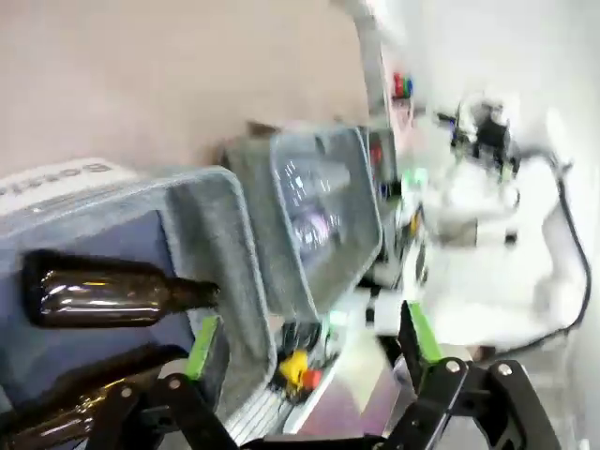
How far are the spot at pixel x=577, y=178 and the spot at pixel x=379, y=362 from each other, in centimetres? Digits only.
264.3
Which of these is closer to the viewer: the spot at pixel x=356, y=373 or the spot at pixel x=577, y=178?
spot at pixel x=356, y=373
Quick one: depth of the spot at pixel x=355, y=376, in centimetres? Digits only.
102.7
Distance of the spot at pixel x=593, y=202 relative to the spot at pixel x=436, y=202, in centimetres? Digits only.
196.9
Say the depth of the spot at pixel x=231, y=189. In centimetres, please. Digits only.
29.7
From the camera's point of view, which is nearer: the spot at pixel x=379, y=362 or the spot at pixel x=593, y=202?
spot at pixel x=379, y=362
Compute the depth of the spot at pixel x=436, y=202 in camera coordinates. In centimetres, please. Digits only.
184.1
